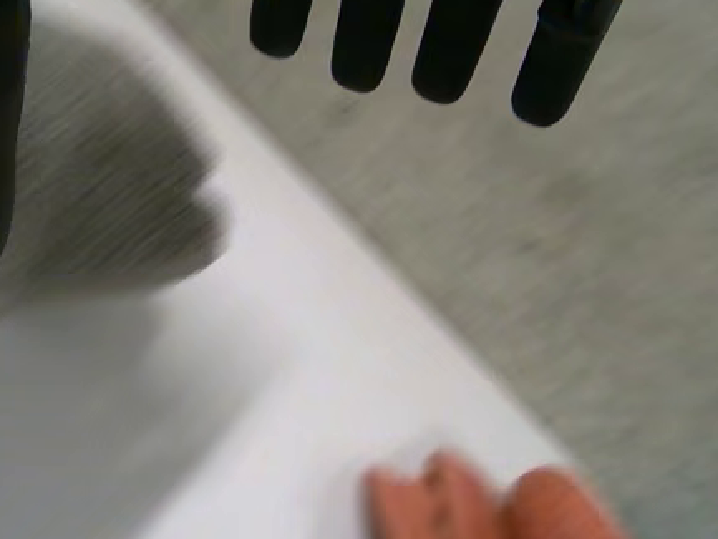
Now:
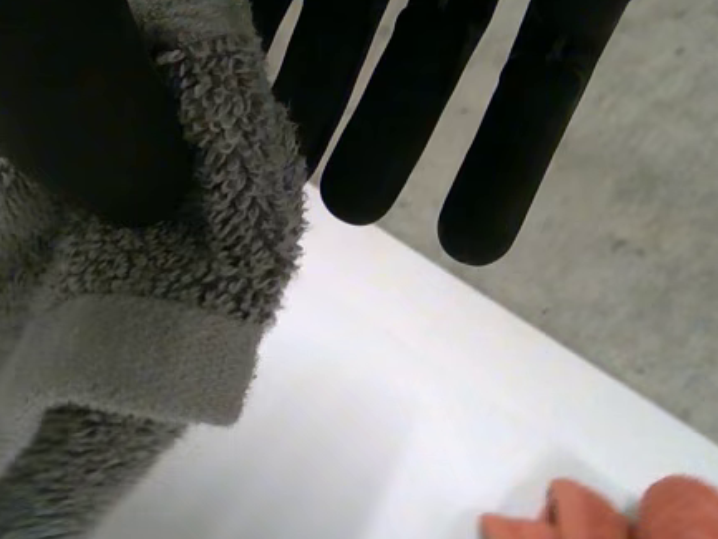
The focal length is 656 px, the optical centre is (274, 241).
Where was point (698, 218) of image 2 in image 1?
[609, 236]
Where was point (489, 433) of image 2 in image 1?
[381, 395]
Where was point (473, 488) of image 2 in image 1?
[360, 443]
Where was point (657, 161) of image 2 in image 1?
[587, 172]
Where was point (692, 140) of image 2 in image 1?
[623, 159]
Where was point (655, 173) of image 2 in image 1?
[582, 183]
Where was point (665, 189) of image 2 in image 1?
[587, 202]
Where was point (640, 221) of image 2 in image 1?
[556, 227]
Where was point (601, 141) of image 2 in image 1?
[540, 140]
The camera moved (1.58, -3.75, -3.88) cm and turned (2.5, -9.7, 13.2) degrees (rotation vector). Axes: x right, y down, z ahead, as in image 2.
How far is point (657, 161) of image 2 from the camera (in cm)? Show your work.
Same point in image 1: (587, 172)
Lens distortion: small
Corrected for the turn = (587, 172) rotated by (-2.5, 9.7, -13.2) degrees = (709, 106)
Shift in y = 106 - 161 = -55 px
Pixels from centre = 106 - 241 = -135 px
Depth = (focal length * move down - pixels from centre * move ahead) / shift = (656 * (-3.75) - (-135) * (-3.88)) / (-55) = (-2460 - 523.8) / (-55) = -2983.8 / (-55) = 54.3 cm
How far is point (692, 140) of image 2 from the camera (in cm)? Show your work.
Same point in image 1: (623, 159)
Lens distortion: small
Corrected for the turn = (623, 159) rotated by (-2.5, 9.7, -13.2) degrees = (748, 81)
Shift in y = 81 - 140 = -59 px
Pixels from centre = 81 - 241 = -160 px
Depth = (focal length * move down - pixels from centre * move ahead) / shift = (656 * (-3.75) - (-160) * (-3.88)) / (-59) = (-2460 - 620.8) / (-59) = -3080.8 / (-59) = 52.2 cm
